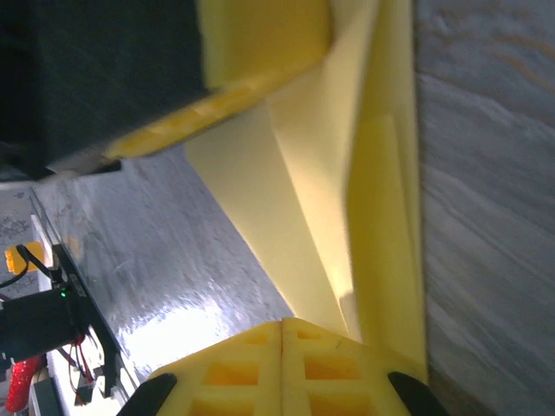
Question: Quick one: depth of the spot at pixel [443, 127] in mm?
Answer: ~71 millimeters.

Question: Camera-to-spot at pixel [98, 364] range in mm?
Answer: ~316 millimeters.

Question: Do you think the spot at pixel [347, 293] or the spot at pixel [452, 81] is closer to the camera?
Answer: The spot at pixel [452, 81].

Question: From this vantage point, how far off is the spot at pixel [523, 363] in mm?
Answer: ~67 millimeters.

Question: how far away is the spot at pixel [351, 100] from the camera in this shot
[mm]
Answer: ~85 millimeters.

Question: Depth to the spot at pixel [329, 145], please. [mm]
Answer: ~92 millimeters.

